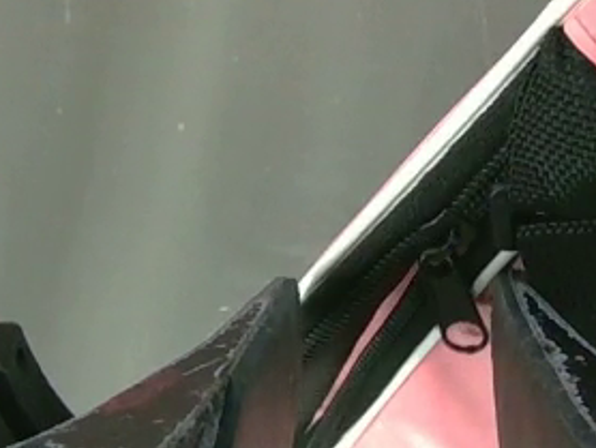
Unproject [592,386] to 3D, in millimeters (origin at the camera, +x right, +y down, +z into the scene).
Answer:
(34, 19, 93)

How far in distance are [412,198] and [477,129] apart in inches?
0.72

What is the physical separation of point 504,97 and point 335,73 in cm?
27.9

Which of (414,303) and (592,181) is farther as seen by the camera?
(414,303)

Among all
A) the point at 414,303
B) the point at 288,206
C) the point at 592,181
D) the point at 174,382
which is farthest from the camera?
the point at 288,206

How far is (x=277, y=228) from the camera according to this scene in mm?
444

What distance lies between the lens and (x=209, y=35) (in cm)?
48.0

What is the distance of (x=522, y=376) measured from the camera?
10.3cm

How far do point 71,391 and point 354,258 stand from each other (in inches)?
15.67

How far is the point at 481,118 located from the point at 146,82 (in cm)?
37.7

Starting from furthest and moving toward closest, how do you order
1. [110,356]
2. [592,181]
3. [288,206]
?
[110,356], [288,206], [592,181]

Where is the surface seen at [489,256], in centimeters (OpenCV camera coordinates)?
(3.6, 0.6, 15.5)

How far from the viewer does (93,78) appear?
0.535m

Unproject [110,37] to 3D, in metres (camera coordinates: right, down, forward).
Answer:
(-0.113, -0.114, 0.528)

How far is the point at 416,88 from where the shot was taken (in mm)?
399

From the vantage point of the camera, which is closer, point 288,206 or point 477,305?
point 477,305

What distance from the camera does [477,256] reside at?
0.518 ft

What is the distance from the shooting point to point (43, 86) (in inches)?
22.12

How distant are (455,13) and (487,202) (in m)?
0.256

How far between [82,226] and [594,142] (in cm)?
42.7

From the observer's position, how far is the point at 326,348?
0.578 ft

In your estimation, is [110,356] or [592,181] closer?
[592,181]

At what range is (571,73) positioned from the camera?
14.7 centimetres
